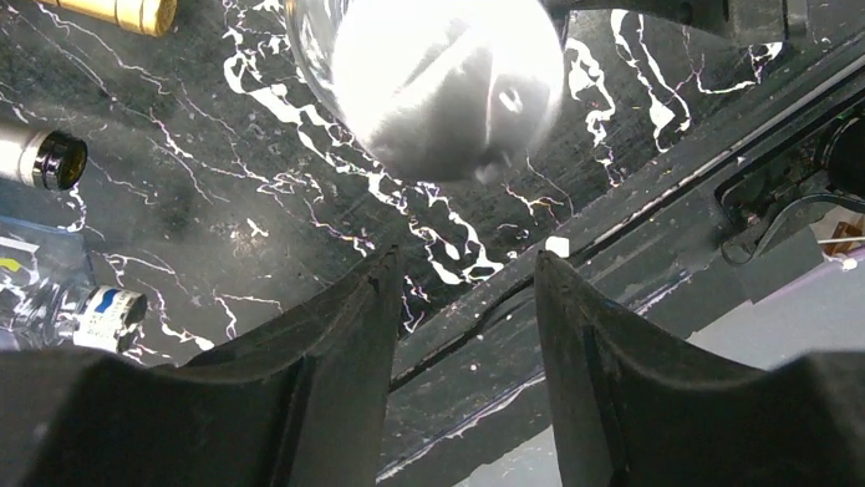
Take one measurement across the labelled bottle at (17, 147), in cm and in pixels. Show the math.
Actual span ~ 2.5 cm
Opposite edges: (10, 178), (24, 125)
Span in the image = sqrt((24 - 10)**2 + (178 - 125)**2) = 55 px
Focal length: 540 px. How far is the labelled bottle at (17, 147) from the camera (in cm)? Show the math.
Distance = focal length * actual span / span in the image = 540 * 2.5 / 55 = 24.5 cm
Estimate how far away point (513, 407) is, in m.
0.439
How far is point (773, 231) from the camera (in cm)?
38.8
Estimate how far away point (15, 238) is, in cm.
27.0
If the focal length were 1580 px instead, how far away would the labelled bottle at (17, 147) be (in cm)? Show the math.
Distance = focal length * actual span / span in the image = 1580 * 2.5 / 55 = 71.8 cm
